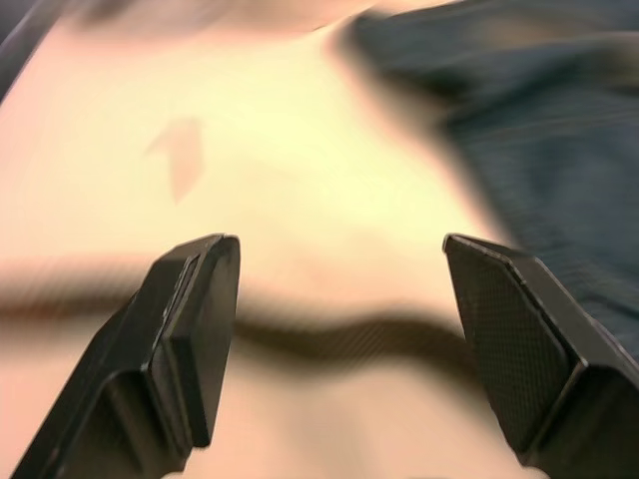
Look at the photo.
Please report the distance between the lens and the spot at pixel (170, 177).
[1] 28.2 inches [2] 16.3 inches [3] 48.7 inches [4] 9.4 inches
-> [4] 9.4 inches
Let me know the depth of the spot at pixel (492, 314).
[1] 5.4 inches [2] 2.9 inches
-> [2] 2.9 inches
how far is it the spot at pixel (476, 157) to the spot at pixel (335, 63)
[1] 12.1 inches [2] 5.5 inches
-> [2] 5.5 inches
